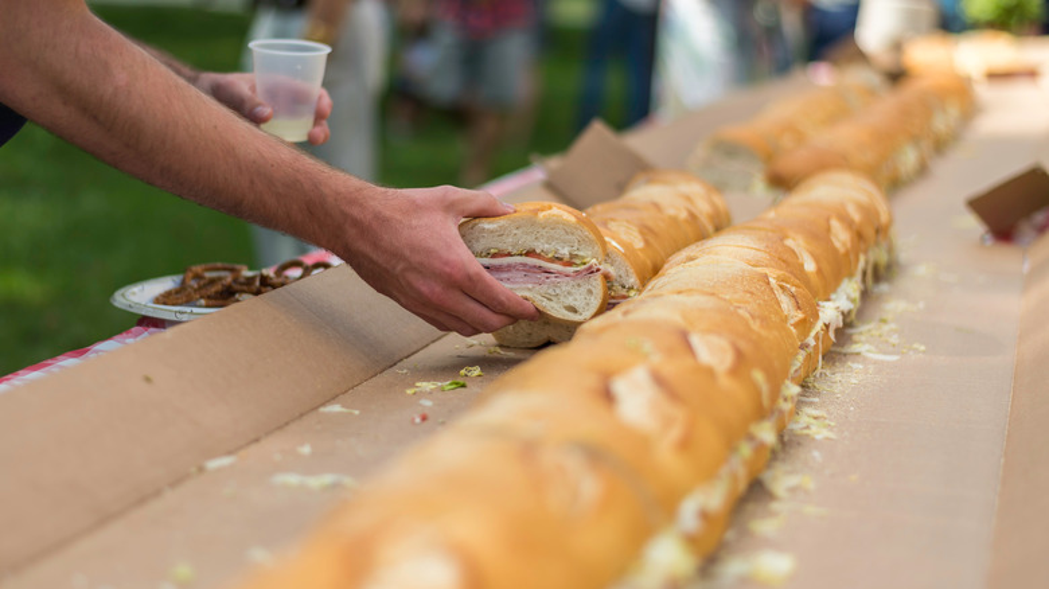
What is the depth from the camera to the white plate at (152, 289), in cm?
276.4
